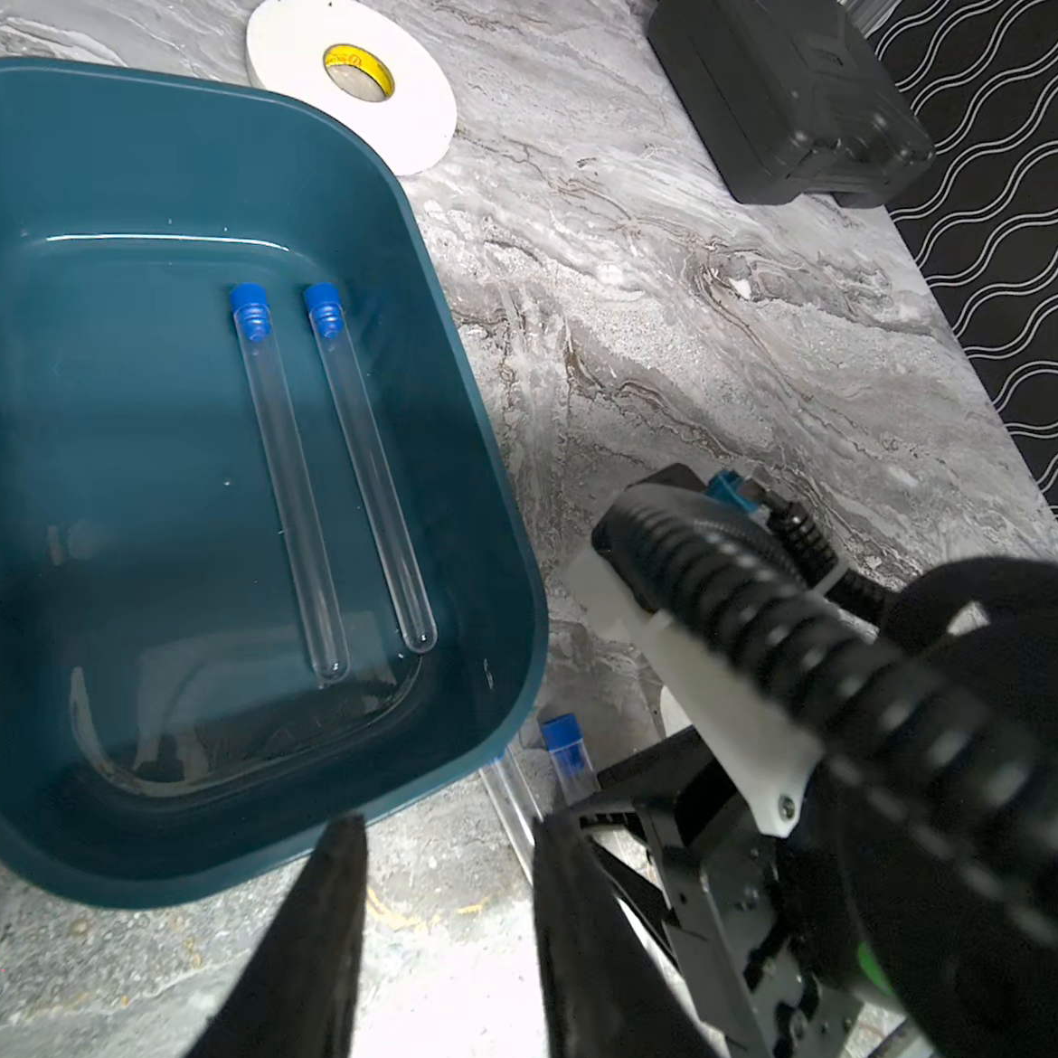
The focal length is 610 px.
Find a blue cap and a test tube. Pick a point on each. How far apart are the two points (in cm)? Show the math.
Blue cap: pixel (562, 732), depth ≈ 26.0 cm
Test tube: pixel (369, 458), depth ≈ 26.8 cm
Gap across the image ≈ 13.9 cm
Depth gap = 26.8 - 26.0 = 0.8 cm
Total distance = sqrt(gap across the image^2 + depth gap^2) = sqrt(13.9^2 + 0.8^2) = 13.9 cm
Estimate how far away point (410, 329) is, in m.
0.250
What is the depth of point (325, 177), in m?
0.255
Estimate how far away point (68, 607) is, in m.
0.202
